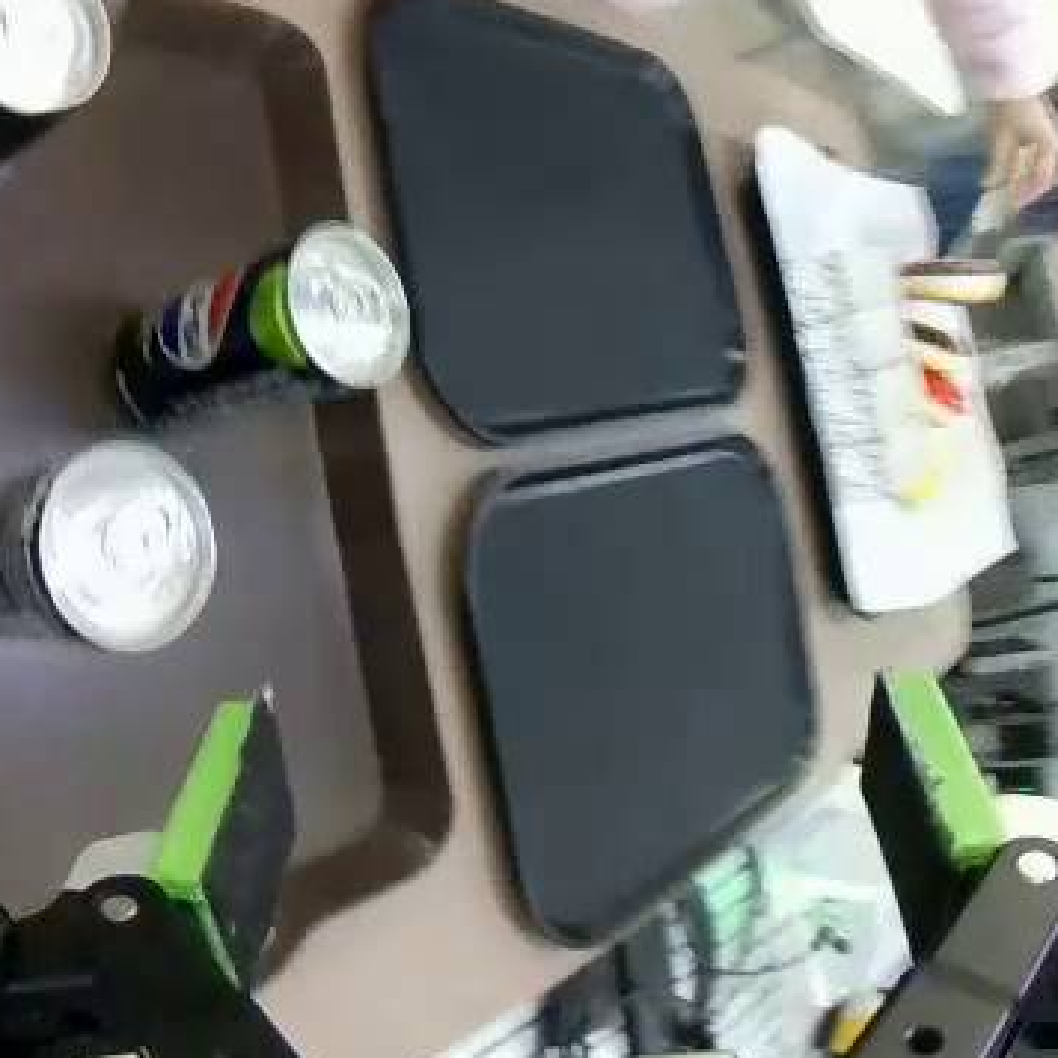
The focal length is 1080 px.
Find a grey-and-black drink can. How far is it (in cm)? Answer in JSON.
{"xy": [307, 325], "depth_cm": 32.9}
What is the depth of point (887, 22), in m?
1.507
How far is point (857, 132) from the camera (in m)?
1.091
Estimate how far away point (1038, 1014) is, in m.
0.076
